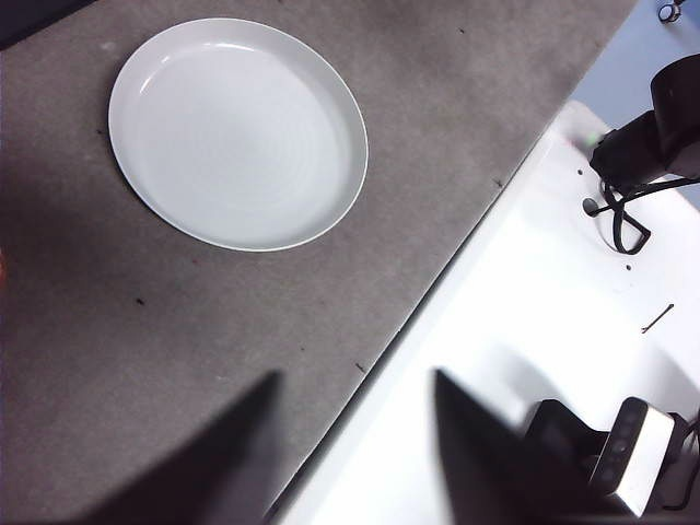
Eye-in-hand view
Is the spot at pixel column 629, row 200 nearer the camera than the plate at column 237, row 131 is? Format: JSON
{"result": false}
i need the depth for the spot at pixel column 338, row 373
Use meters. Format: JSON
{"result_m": 0.361}
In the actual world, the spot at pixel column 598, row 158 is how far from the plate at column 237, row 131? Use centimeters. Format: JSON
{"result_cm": 35.7}
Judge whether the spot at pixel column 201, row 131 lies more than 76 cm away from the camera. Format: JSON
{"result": false}
